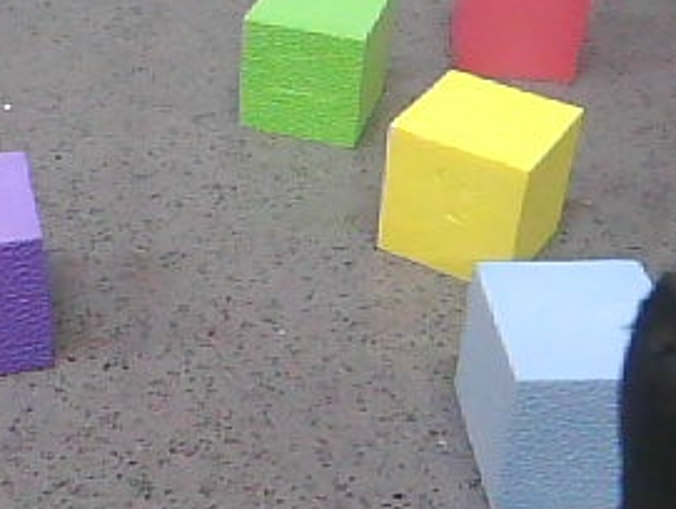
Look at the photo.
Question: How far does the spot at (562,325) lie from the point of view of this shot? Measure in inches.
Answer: Looks like 15.9 in.

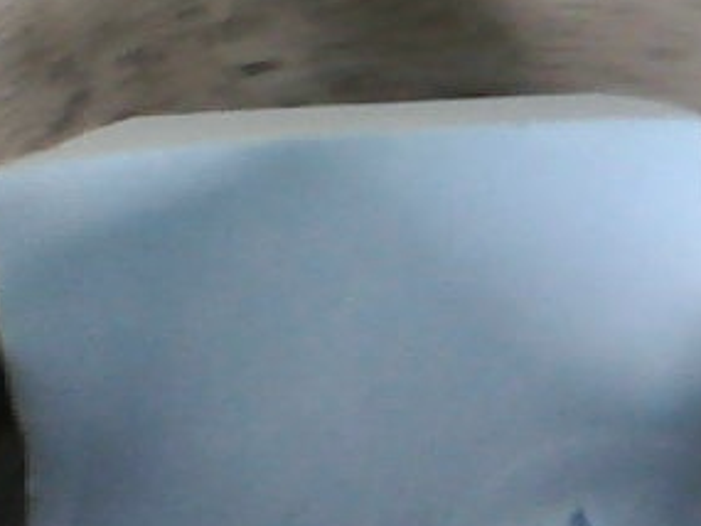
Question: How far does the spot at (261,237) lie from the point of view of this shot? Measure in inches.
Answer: Looks like 3.7 in.

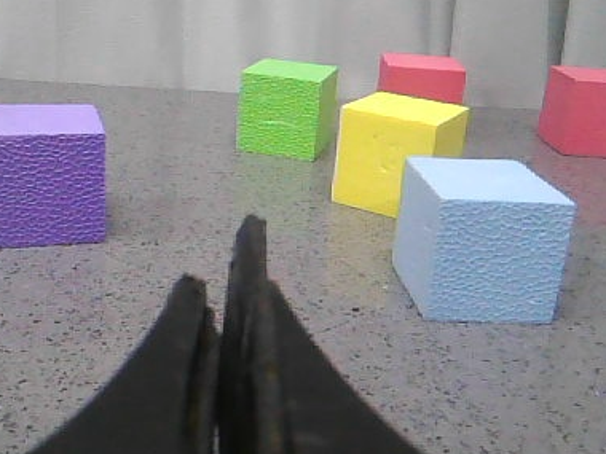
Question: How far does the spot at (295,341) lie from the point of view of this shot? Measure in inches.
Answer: Looks like 4.0 in.

